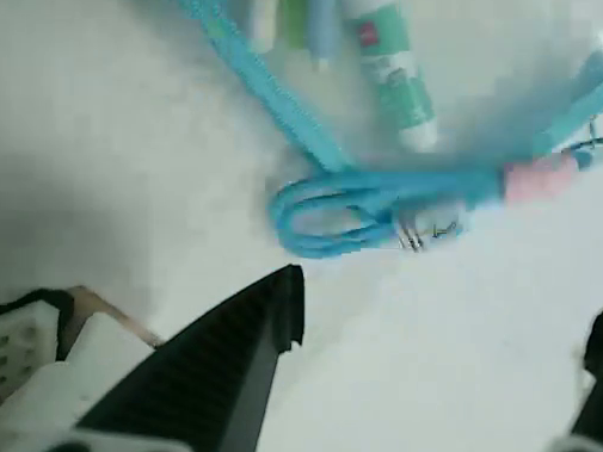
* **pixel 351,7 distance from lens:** 8.8 inches
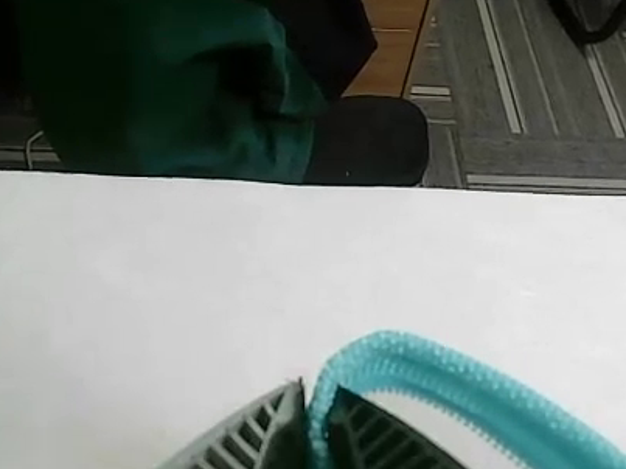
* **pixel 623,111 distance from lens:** 61.0 inches
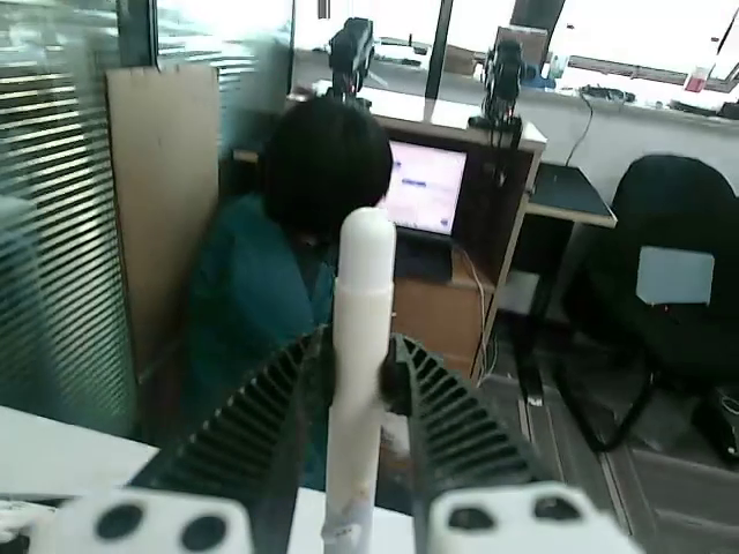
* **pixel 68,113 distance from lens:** 32.1 inches
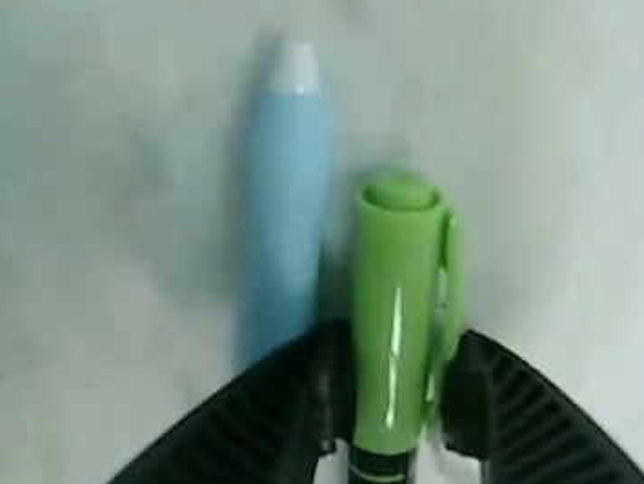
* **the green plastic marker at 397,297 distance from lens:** 5.0 inches
